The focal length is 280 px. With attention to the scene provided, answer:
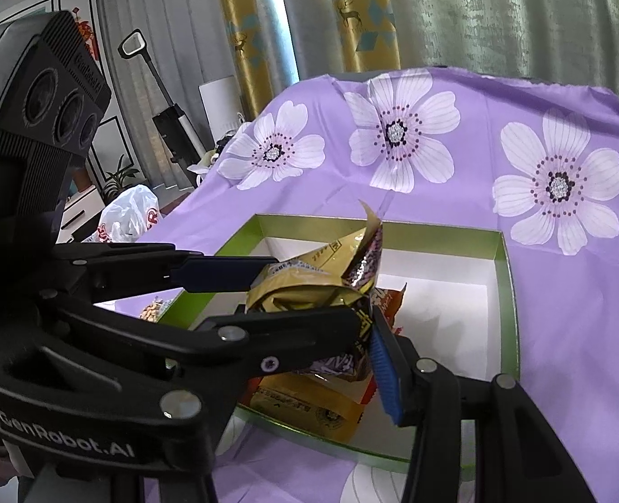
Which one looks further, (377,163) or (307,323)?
(377,163)

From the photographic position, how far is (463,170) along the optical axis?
394 mm

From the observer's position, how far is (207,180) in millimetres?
564

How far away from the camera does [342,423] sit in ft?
0.536

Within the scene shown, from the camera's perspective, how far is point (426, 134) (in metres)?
0.413

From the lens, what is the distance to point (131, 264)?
10.6 centimetres

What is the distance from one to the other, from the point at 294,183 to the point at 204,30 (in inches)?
45.92

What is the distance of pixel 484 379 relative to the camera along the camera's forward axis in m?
0.178

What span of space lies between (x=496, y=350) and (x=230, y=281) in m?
0.199

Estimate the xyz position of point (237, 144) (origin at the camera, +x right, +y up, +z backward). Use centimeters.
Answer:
(-17.2, 25.5, -61.3)

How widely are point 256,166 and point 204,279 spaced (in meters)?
0.526

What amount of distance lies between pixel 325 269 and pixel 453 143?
1.348ft

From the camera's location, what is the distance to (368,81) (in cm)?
42.9

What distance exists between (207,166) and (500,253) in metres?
0.704

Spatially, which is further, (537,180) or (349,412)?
(537,180)

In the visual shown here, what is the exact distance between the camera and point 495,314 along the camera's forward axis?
0.197m

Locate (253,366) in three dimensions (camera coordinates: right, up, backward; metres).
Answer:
(-0.014, -0.029, -0.064)

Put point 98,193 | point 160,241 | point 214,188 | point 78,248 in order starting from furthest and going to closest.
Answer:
point 98,193
point 214,188
point 160,241
point 78,248

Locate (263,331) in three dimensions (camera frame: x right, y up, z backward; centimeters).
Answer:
(-1.3, -2.2, -7.4)

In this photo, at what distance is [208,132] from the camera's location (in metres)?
1.350

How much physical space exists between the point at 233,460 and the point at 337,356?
16.9 centimetres

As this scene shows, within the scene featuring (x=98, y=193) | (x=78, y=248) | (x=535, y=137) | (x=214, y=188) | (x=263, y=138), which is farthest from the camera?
(x=98, y=193)

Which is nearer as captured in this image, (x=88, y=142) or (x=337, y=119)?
(x=88, y=142)
